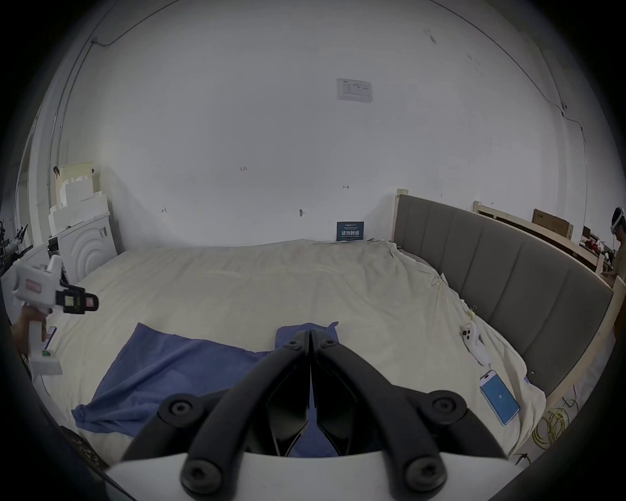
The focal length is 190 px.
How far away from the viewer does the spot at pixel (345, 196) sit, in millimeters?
1087
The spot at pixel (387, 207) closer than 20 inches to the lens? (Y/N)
N.
